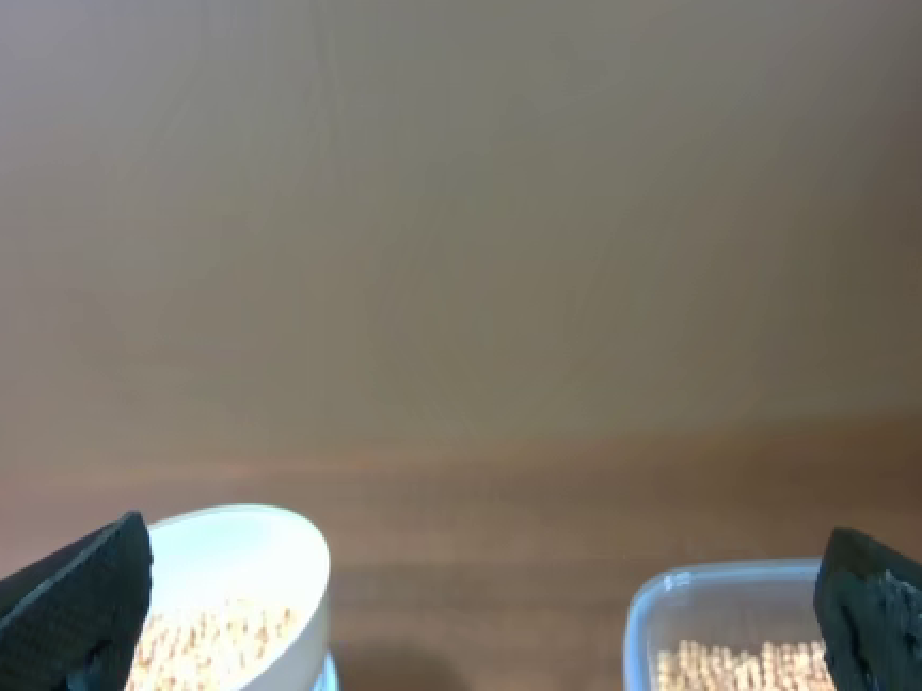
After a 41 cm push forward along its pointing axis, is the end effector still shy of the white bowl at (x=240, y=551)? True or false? False.
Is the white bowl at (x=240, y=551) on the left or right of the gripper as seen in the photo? Left.
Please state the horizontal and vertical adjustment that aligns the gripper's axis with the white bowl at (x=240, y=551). Left by 15.4 cm, down by 24.5 cm.
